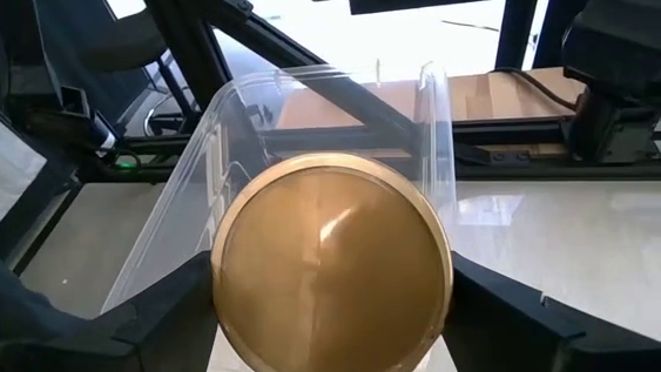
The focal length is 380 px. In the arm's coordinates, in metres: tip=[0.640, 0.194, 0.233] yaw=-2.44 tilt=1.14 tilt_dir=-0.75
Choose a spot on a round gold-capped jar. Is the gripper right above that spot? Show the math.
Round gold-capped jar: pixel (332, 292)
Going straight down, the gripper lands at: (328, 264)
Gap right in the picture ≈ 0.002 m
Gap up in the picture ≈ -0.015 m
Picture right, in the arm's axes = (cos(yaw), sin(yaw)) = (cos(-2.44), sin(-2.44)) = (-0.764, -0.645)
Picture up, in the arm's axes = (-sin(yaw), cos(yaw)) = (0.645, -0.764)
Move = gap right · picture right + gap up · picture up = 0.002 · (-0.764, -0.645) + (-0.015) · (0.645, -0.764) = (-0.011, 0.010) m
Target = tip + move = (0.640, 0.194) + (-0.011, 0.010) = (0.629, 0.204) m
Distance to move = √((-0.011)² + 0.010²) = 0.015 m
Lined up (within 0.02 m)? 0.015 < 0.02, so yes
